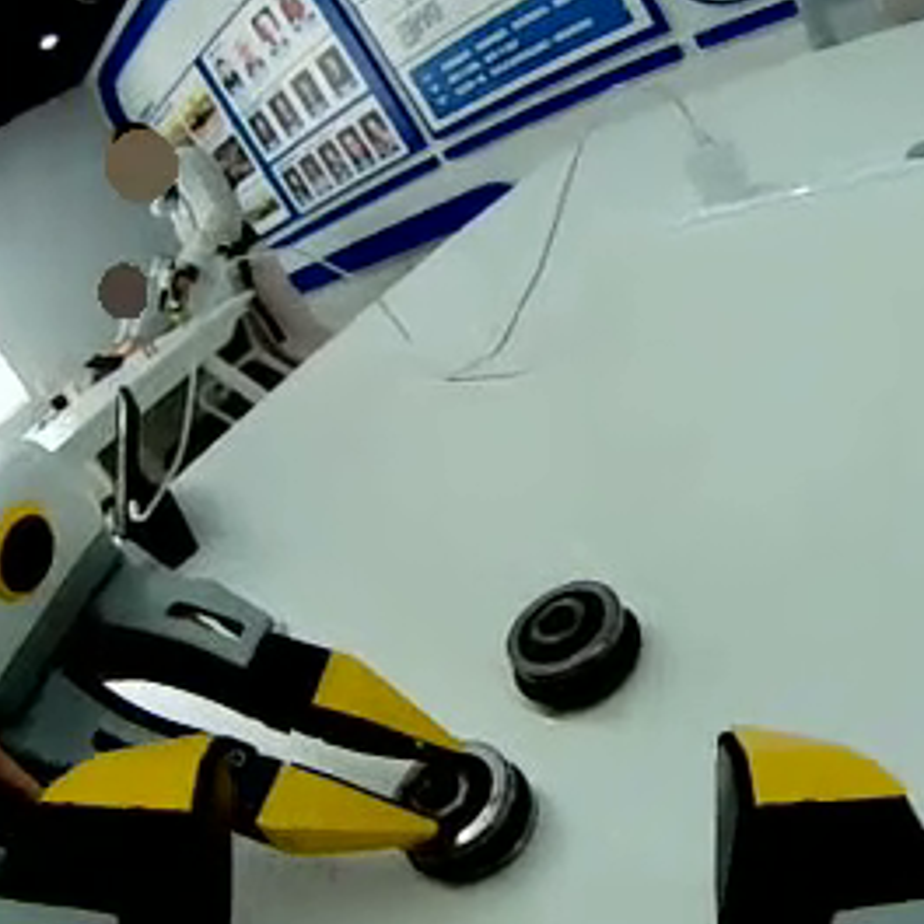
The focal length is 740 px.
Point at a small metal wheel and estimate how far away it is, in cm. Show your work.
Location: (572, 645)
Endpoints: (526, 694), (618, 603)
Apparent size = √((618 − 526)² + (694 − 603)²) = 129 px
Real size ≈ 4.1 cm
Depth = focal length × real size / apparent size = 740 × 4.1 / 129 = 23.5 cm
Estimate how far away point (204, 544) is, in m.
0.527
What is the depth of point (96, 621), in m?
0.201
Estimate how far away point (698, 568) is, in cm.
24.4
